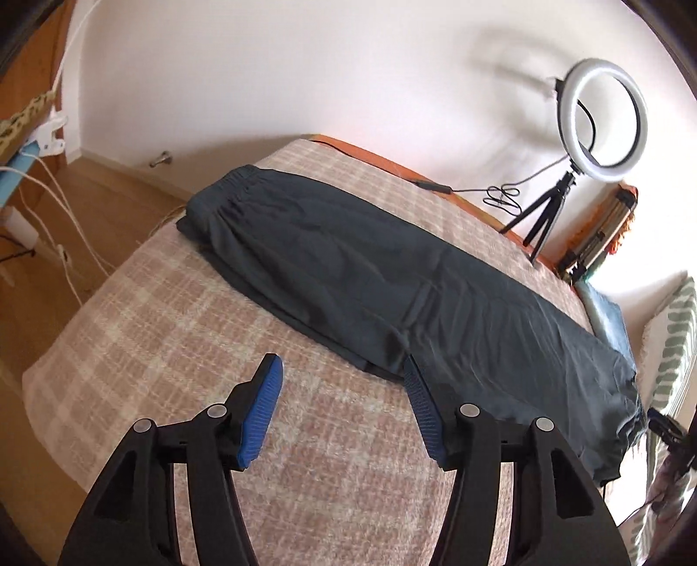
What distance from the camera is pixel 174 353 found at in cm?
15.3

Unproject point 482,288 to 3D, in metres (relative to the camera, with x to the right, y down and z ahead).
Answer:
(0.167, 0.000, 0.291)

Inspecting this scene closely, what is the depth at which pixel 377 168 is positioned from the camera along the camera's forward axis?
44.3cm

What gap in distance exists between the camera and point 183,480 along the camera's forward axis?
10.2 centimetres

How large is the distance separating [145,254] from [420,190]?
423 millimetres

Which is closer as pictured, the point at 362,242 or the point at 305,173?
the point at 362,242

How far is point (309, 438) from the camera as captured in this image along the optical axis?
0.152 metres

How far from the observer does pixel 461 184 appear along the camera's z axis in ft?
1.650

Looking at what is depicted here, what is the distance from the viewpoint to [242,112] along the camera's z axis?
0.511m

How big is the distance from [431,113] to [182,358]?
550 millimetres

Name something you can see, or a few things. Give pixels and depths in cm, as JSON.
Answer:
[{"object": "plaid blanket", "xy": [183, 348], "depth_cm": 15.7}]

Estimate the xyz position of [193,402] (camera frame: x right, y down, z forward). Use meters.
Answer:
(-0.096, 0.073, 0.140)

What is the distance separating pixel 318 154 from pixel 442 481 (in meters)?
0.460

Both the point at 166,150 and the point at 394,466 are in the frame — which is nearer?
the point at 394,466

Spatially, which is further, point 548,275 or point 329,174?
point 548,275

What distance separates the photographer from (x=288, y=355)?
182 millimetres

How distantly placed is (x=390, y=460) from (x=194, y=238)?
0.235 metres

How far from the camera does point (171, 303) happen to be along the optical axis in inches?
6.49
